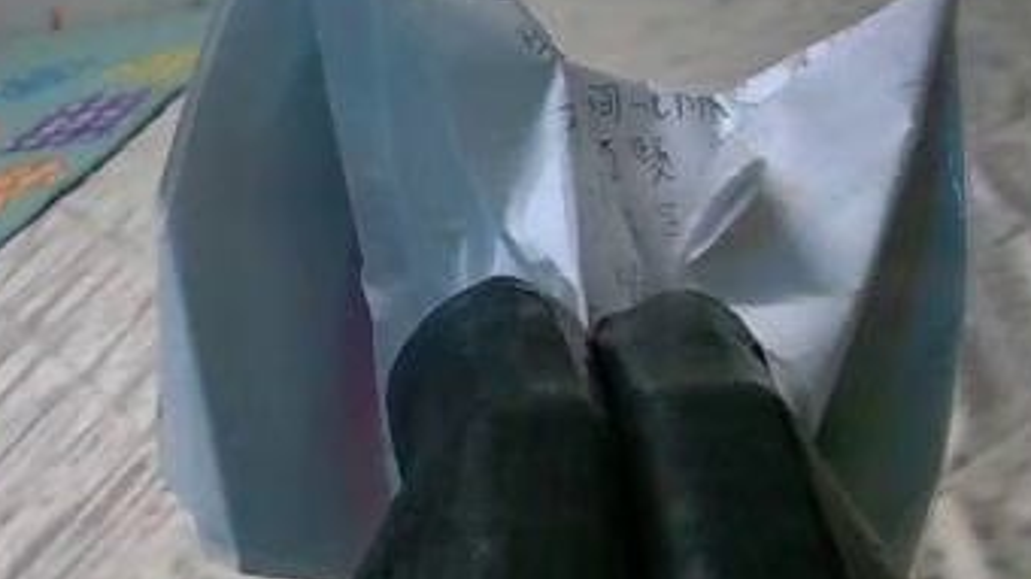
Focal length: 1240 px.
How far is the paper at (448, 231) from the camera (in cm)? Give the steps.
True size ≈ 8.1 cm
Edge pixels: (159, 231), (965, 231)
Size in pixels = 965 − 159 = 806 px
Distance from the camera = focal length × true size ÷ size in pixels = 1240 × 8.1 ÷ 806 = 12.5 cm
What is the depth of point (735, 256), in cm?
12.2
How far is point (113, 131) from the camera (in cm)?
111.9
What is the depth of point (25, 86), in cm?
133.6
